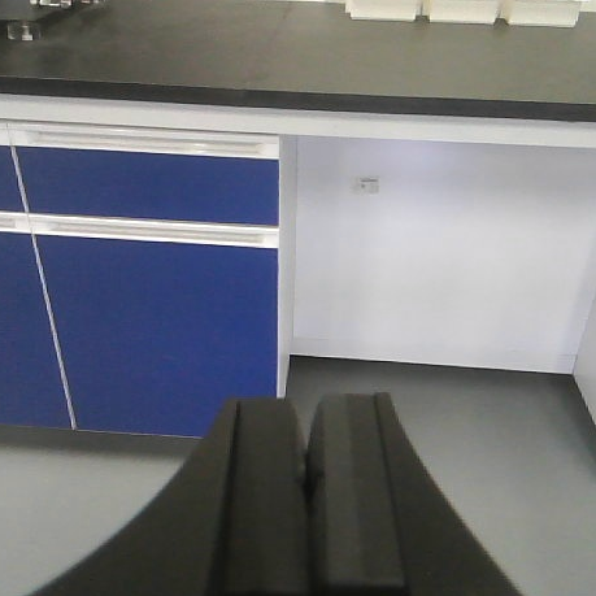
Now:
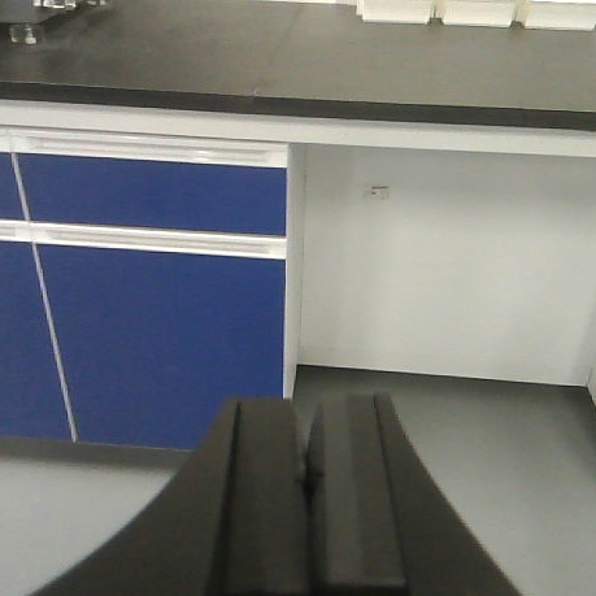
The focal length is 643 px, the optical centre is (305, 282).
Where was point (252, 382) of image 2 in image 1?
[246, 369]
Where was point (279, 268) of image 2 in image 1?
[272, 257]
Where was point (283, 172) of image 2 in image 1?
[275, 163]
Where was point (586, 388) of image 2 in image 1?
[571, 376]
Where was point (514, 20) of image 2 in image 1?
[498, 17]
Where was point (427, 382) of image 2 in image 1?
[418, 370]
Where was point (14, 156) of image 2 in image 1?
[14, 149]
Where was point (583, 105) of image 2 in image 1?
[563, 97]
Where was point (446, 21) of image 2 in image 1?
[432, 18]
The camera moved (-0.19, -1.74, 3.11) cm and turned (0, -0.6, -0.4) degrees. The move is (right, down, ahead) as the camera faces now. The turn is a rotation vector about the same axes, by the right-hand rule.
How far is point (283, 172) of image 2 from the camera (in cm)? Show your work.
Match in image 1: (275, 163)
Lens distortion: small
Corrected for the turn = (275, 163) rotated by (0, 0.6, 0.4) degrees = (283, 163)
Parallax in y = 163 - 172 = -9 px, too small to triangulate
Estimated depth: about 90.8 cm
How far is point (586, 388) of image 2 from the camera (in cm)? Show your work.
Match in image 1: (571, 376)
Lens distortion: small
Corrected for the turn = (571, 376) rotated by (0, 0.6, 0.4) degrees = (578, 378)
Parallax in y = 378 - 388 = -10 px
Pixels from centre = 378 - 282 = 96 px
Depth = (focal length * move down - pixels from centre * move ahead) / parallax = (643 * (-1.74) - 96 * 3.11) / (-10) = (-1118.82 - 298.56) / (-10) = -1417.38 / (-10) = 141.7 cm
